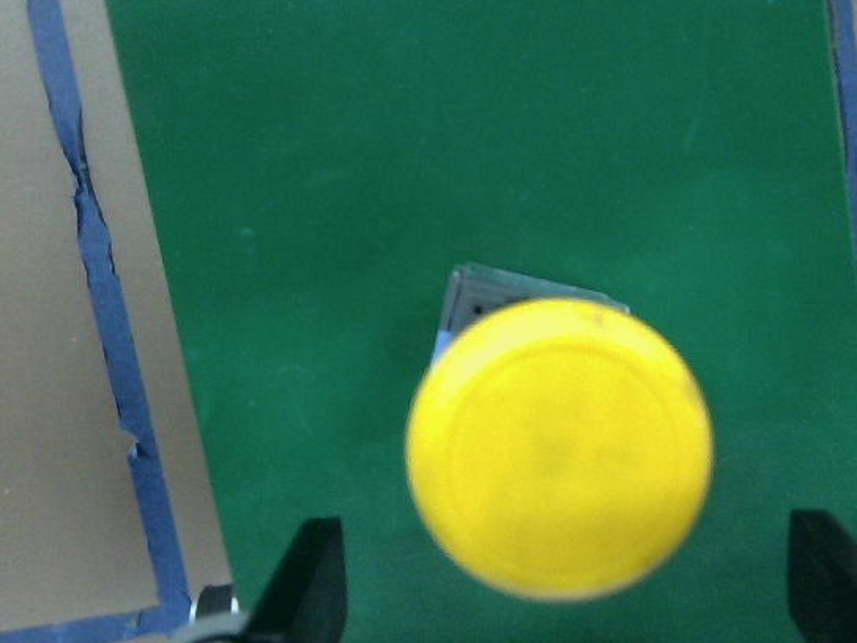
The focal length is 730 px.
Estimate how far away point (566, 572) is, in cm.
13.1
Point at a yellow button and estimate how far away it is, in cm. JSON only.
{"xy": [558, 431], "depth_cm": 12.8}
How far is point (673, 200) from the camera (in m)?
0.161
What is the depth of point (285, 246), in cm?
15.6
